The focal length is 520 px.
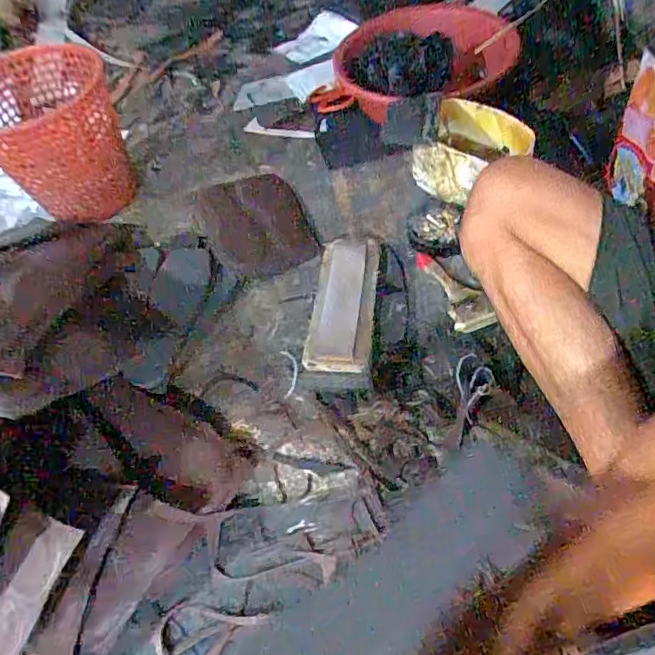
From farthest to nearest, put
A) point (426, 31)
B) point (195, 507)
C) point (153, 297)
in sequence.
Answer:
point (426, 31), point (153, 297), point (195, 507)

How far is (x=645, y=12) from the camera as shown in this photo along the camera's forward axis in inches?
35.06

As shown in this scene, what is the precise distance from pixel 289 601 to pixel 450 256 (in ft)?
1.662

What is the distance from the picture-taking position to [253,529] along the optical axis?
615mm

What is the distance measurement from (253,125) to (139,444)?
0.690 meters

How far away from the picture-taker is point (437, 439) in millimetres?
646

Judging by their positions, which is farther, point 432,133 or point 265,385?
point 432,133

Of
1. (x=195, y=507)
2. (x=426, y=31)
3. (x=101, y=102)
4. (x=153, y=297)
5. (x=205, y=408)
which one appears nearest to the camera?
(x=195, y=507)

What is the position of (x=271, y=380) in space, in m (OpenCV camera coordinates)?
(-0.077, 0.072, 0.730)

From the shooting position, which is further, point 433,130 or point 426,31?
point 426,31

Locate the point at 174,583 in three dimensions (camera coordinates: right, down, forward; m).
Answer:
(-0.167, 0.280, 0.593)

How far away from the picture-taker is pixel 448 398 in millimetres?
669

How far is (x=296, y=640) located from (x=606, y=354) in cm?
41.4

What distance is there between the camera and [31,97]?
0.989 metres

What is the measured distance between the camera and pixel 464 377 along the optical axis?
675 millimetres

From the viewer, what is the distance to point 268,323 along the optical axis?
0.786 m

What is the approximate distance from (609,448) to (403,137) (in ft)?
2.057

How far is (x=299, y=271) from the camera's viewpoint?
2.772ft

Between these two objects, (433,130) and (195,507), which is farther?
(433,130)

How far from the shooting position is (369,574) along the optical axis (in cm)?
56.4

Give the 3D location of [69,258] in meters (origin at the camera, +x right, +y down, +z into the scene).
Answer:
(-0.406, -0.110, 0.836)

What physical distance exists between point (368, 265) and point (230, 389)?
264 mm

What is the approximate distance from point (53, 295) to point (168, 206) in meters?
0.297
